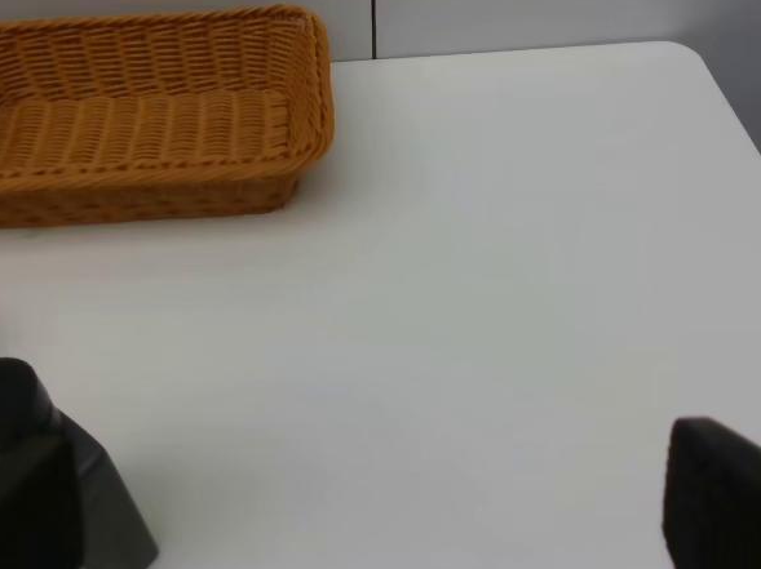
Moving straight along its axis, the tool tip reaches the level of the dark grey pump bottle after 13.2 cm.
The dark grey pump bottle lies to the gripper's left.
